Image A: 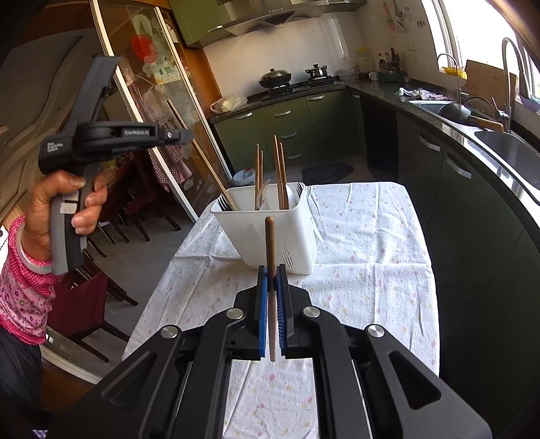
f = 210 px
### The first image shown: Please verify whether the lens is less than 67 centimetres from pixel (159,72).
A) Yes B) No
B

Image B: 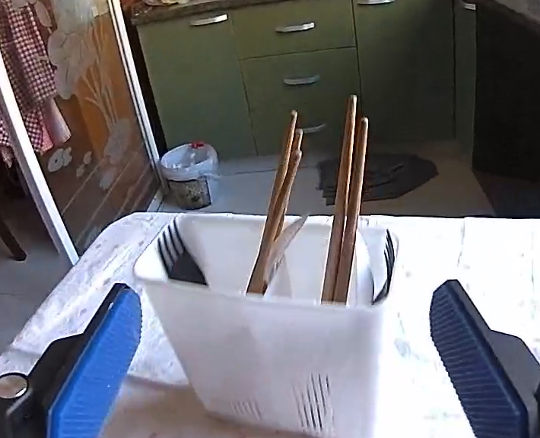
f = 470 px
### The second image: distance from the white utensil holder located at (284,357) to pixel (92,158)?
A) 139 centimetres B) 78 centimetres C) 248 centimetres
A

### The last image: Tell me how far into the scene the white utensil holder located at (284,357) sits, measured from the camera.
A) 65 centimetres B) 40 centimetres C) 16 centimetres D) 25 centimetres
D

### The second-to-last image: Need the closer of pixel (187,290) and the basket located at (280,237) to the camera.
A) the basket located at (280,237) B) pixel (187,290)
A

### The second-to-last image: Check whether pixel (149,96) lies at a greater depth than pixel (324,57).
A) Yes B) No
B

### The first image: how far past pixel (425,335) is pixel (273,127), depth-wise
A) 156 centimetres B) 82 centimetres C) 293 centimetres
A

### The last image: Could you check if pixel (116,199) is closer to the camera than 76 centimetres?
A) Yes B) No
B

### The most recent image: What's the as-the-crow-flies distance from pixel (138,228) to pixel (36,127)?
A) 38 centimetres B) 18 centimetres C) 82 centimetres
C

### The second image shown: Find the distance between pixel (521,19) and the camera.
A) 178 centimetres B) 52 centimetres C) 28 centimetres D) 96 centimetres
D

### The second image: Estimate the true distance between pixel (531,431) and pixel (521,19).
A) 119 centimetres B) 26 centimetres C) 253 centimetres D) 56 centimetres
A

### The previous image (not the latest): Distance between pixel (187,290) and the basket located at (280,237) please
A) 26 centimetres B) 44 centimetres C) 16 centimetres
A

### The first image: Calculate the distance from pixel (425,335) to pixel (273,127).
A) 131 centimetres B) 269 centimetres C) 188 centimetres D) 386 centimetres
C

